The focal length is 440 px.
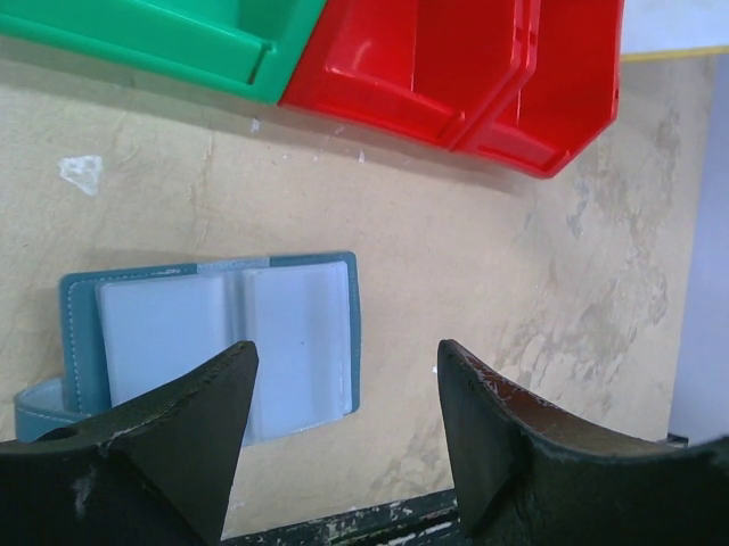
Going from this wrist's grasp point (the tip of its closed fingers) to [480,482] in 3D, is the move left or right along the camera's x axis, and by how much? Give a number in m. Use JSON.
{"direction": "right", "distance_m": 0.032}

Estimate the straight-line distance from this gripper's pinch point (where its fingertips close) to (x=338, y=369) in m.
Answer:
0.120

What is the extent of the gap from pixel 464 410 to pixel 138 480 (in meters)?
0.072

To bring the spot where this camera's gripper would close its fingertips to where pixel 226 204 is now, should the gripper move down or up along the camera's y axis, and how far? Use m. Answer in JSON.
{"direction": "up", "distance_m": 0.062}

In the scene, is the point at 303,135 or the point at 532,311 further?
the point at 532,311

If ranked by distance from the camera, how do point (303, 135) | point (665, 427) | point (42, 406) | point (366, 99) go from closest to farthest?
point (42, 406) < point (366, 99) < point (303, 135) < point (665, 427)

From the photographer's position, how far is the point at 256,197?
23.8cm

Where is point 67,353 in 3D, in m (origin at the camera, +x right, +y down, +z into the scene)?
(-0.122, 0.031, 0.176)

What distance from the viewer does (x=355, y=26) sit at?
264 mm

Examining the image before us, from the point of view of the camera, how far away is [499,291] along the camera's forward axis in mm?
374

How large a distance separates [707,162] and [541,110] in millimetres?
520

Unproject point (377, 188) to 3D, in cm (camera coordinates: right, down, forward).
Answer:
(0.5, -5.7, 28.7)

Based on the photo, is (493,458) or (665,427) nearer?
(493,458)

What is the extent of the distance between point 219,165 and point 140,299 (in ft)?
0.255

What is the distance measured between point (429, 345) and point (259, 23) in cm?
23.0

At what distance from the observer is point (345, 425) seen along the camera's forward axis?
0.286 meters

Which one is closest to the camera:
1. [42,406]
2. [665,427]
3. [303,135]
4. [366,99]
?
[42,406]

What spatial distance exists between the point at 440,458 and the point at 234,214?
243 millimetres

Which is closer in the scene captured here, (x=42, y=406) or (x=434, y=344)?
(x=42, y=406)

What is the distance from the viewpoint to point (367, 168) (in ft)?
0.922

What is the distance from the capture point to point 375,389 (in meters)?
0.299

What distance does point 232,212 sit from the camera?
231mm

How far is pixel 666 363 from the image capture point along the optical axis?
629 millimetres

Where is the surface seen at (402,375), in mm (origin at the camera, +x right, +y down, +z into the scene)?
(23, 70, 313)

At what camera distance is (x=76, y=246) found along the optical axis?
0.190 m

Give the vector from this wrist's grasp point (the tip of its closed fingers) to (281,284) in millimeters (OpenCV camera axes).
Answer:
(-39, -21, 90)

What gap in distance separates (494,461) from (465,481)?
1.15 inches
